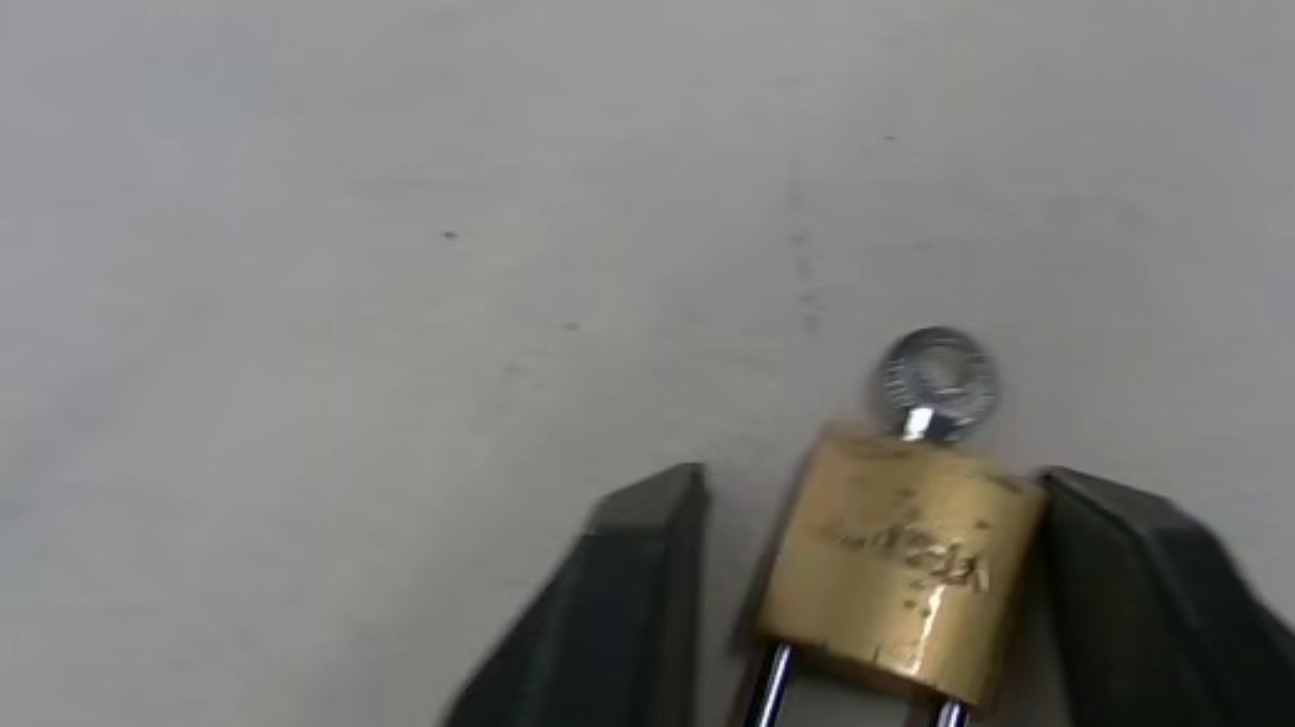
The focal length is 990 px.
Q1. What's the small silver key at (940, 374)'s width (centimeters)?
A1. It's about 1.4 centimeters across.

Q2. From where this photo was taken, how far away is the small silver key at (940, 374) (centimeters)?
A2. The small silver key at (940, 374) sits about 10.7 centimeters away.

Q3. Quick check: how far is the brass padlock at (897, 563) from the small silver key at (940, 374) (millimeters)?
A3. That's roughly 26 millimeters.

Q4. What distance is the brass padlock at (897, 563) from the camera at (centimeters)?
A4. That's 9.0 centimeters.

